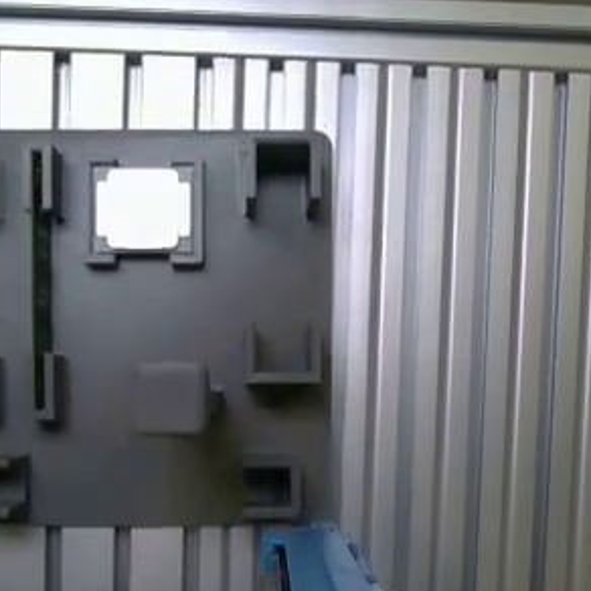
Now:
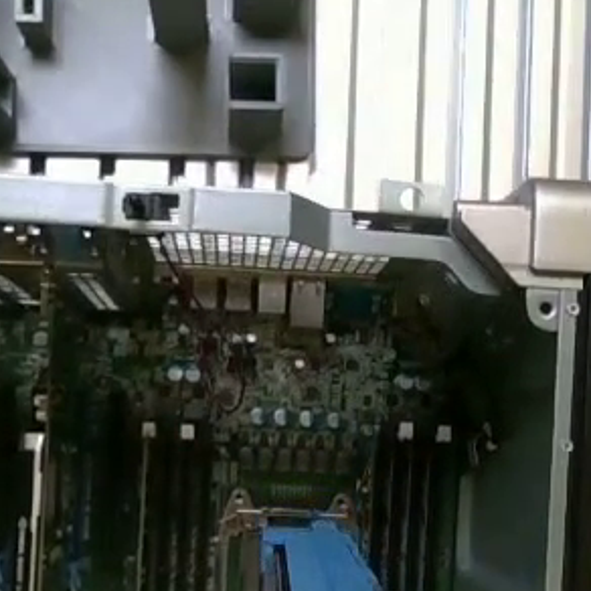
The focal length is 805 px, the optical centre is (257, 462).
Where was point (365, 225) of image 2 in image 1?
out of view
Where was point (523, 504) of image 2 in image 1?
out of view
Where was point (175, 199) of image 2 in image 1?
out of view
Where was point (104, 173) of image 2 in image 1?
[118, 538]
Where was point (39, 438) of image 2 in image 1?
out of view
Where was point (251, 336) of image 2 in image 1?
out of view
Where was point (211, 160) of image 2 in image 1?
[227, 529]
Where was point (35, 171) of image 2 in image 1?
[51, 543]
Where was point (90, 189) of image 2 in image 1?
out of view
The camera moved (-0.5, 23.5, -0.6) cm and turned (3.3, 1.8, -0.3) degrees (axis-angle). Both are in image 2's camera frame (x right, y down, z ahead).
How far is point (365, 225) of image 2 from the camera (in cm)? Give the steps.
In image 1: out of view, so can't triangulate
Estimated depth ≈ 30.6 cm
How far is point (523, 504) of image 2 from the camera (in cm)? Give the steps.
In image 1: out of view, so can't triangulate
Estimated depth ≈ 33.7 cm
